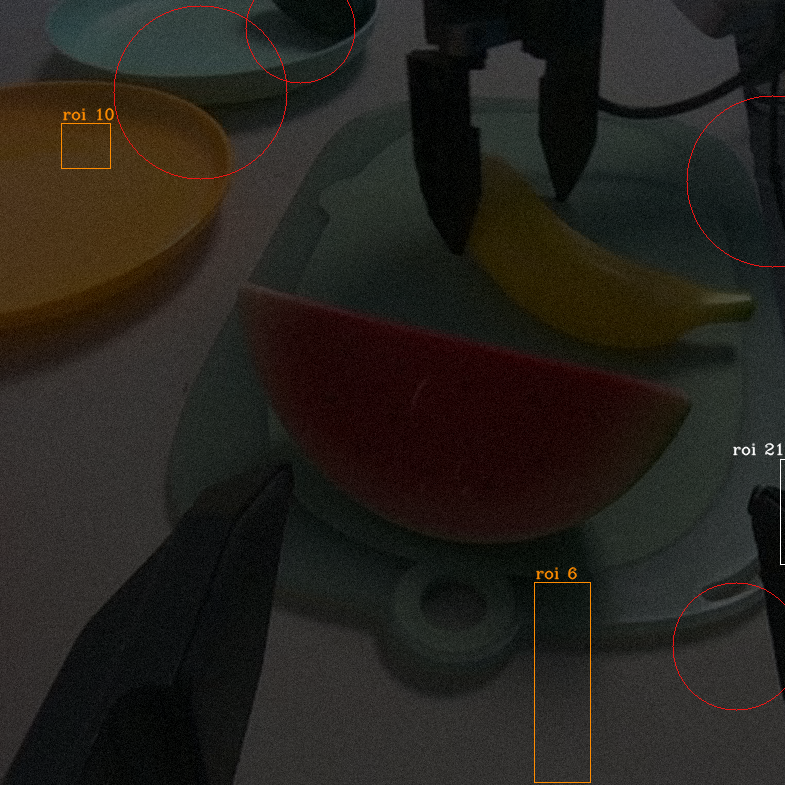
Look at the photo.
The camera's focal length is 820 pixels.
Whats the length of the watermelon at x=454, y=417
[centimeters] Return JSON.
{"estimate_cm": 10.8}
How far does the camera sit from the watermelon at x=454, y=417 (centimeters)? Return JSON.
{"estimate_cm": 21.2}
